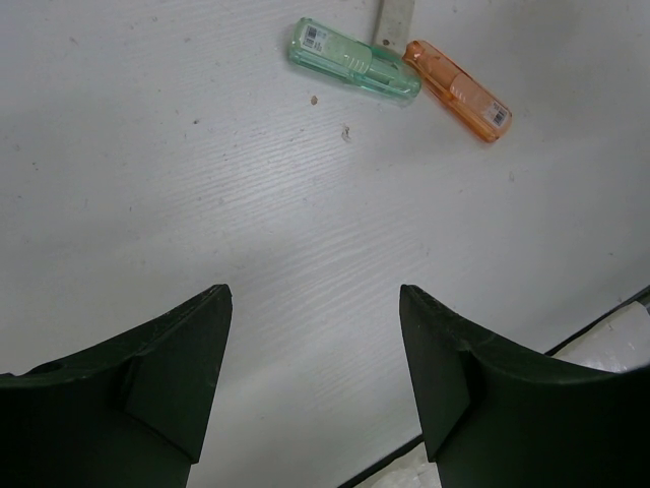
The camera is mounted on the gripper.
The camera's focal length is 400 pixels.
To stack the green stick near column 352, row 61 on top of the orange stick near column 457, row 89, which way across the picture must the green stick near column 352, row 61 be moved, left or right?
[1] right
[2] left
1
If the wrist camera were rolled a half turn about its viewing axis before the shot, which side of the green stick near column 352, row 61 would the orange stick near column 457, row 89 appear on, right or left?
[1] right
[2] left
2
